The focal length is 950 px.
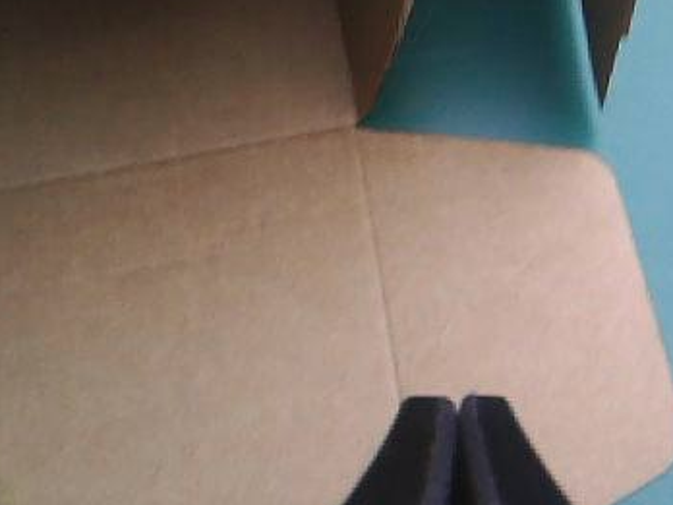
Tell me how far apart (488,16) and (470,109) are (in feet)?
0.145

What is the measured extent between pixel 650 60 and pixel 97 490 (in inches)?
10.41

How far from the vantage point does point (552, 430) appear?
13.11 inches

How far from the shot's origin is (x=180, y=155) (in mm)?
380

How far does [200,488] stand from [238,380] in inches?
1.51

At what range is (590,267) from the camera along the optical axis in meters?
0.351

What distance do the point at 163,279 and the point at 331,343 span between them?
2.66 inches

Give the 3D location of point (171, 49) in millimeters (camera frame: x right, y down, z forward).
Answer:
(-66, -82, 395)

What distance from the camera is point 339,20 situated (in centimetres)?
39.1

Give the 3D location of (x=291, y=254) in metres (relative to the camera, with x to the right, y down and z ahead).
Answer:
(-0.017, 0.001, 0.363)

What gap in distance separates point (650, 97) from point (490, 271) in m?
0.099

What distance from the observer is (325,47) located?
15.31 inches

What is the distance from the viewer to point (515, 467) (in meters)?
0.098

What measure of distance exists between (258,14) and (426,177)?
0.325ft

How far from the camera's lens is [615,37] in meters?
0.345

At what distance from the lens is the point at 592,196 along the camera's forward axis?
1.181 ft

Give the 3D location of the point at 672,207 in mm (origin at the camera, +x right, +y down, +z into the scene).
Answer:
(129, -17, 356)

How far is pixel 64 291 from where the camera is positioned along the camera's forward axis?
36.8cm
